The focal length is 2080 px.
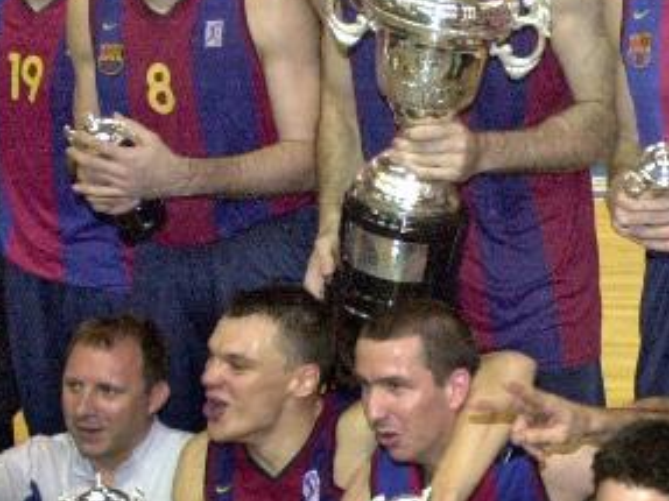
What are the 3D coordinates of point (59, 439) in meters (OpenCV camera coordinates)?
(-0.65, 0.45, 4.99)

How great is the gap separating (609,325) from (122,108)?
4.34 m

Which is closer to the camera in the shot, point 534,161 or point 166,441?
point 534,161

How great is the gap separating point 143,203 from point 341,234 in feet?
2.13

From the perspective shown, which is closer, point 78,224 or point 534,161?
point 534,161

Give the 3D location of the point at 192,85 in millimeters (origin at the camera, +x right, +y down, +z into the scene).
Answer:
(-321, -374, 4715)

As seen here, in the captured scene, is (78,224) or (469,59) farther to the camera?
(78,224)

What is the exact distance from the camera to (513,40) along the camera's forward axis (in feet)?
14.2

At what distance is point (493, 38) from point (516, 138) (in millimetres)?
287

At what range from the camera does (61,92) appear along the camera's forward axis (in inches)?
197

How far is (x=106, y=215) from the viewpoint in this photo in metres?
4.66

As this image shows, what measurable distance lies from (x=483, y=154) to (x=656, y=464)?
2.18ft

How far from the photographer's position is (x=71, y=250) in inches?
199

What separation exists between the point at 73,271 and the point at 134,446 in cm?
49

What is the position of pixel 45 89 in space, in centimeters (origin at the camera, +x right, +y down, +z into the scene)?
(-70, -39, 504)

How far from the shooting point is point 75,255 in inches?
199

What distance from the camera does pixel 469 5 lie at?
12.2 ft

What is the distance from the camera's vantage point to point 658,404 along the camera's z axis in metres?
3.92

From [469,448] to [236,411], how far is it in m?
0.58

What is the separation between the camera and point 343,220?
3.94 metres

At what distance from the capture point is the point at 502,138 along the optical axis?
3948 millimetres
